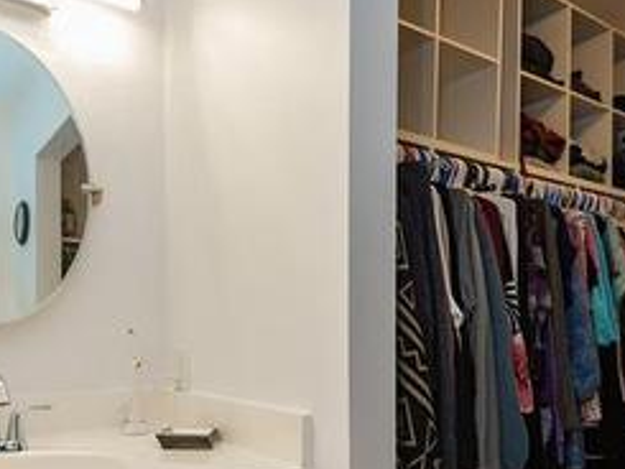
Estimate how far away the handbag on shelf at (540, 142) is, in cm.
212.3
